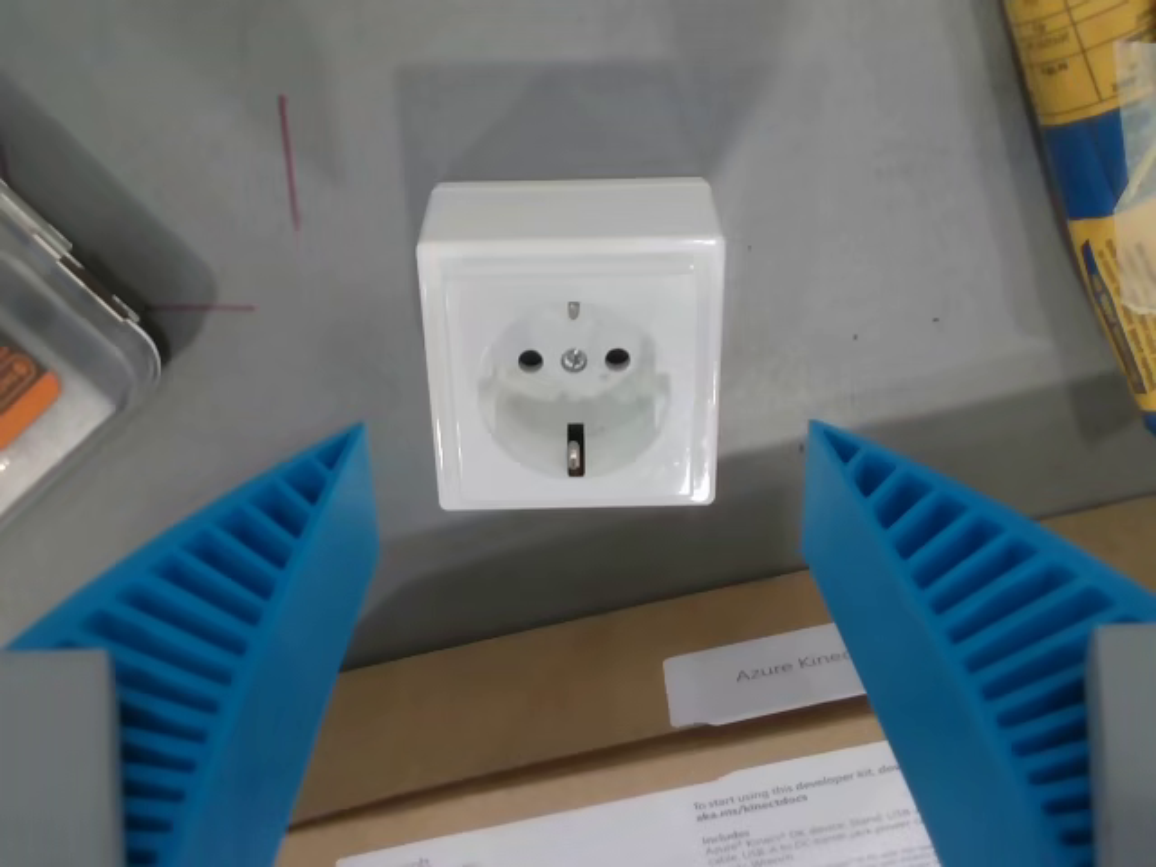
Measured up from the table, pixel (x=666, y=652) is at 2.8 cm.
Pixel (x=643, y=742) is 5.7 cm above the table.
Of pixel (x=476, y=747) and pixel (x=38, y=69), pixel (x=38, y=69) is lower.
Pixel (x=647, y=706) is 4.9 cm above the table.
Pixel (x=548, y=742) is 5.4 cm above the table.
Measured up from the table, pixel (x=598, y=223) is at 3.4 cm.
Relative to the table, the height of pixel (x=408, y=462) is 0.0 cm.
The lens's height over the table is 25.3 cm.
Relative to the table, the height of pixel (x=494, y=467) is 4.9 cm.
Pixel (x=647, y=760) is 6.1 cm above the table.
